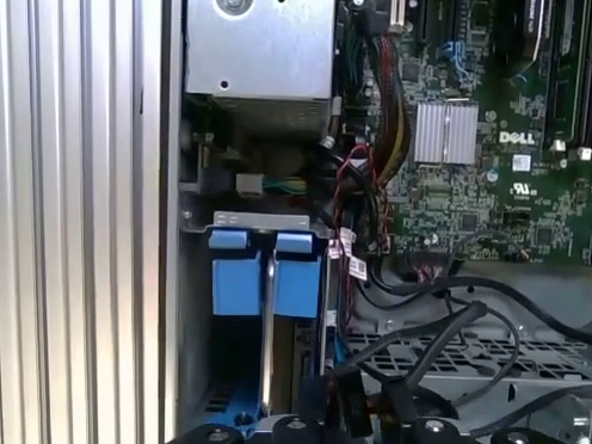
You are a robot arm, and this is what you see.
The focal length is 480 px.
| pixel (359, 261) camera distance | 31 cm |
| the disk near (296, 289) distance to camera | 22 cm |
| estimated 3D distance, the disk near (296, 289) to pixel (245, 193) | 8 cm |
